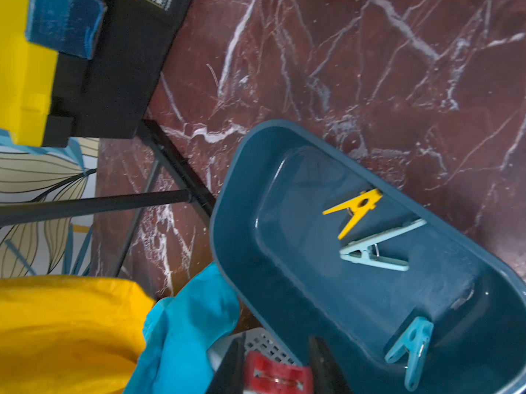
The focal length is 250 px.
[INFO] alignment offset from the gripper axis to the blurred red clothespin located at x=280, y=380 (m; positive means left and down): [-0.001, 0.020]
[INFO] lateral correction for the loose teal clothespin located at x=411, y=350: right
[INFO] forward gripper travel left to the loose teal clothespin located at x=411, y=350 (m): 0.078
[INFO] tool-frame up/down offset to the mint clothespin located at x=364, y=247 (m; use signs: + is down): 0.044
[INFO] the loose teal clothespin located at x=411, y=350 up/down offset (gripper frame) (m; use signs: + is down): 0.109
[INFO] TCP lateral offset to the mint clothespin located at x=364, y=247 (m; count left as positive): -0.079
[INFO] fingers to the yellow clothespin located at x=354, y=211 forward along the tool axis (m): 0.145
